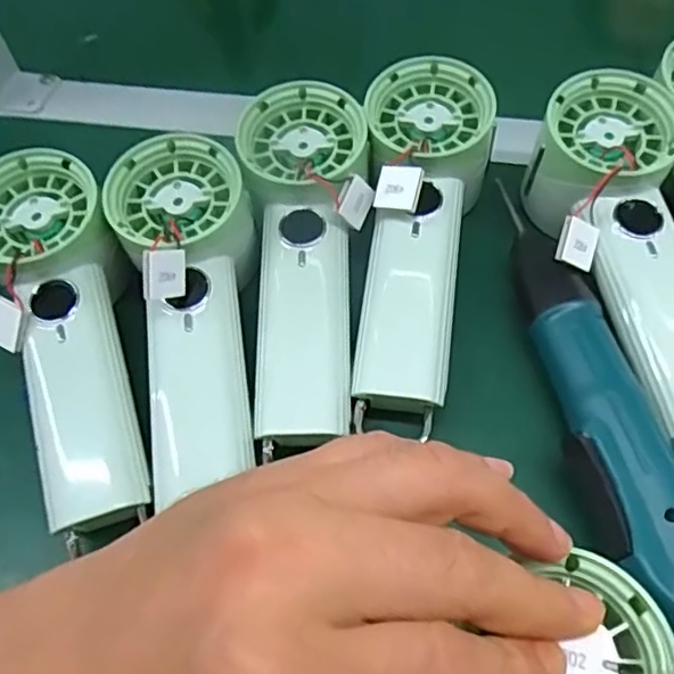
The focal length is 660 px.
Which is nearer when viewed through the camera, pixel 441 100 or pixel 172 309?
pixel 172 309

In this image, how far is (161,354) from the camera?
28.5cm

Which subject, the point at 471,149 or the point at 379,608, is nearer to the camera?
the point at 379,608

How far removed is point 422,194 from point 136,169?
0.135 metres

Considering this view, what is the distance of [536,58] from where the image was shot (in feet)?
4.193

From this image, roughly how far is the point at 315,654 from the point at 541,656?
0.080m

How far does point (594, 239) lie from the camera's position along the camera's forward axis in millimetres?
301

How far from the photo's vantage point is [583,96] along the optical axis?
1.053ft

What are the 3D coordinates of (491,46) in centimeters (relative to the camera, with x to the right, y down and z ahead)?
(29.1, -54.8, 124.4)

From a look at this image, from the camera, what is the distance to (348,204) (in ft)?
0.994

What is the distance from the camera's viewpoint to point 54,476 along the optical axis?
0.261 metres

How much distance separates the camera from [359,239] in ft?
1.052

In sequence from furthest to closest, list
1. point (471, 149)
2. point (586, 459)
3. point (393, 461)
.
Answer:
1. point (471, 149)
2. point (586, 459)
3. point (393, 461)

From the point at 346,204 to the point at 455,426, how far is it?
4.53 inches

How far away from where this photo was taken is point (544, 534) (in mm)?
191

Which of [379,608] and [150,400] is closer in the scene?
[379,608]

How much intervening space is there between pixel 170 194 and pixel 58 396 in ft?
0.345

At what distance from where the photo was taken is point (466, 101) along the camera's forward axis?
1.090ft

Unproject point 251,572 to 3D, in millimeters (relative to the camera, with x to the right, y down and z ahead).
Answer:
(-18, 50, 141)

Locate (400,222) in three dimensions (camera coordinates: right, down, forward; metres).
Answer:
(0.030, -0.054, 0.311)

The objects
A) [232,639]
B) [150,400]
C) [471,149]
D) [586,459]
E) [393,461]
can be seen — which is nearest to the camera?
[232,639]

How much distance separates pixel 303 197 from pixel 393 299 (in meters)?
0.066

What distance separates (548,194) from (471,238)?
0.049 metres
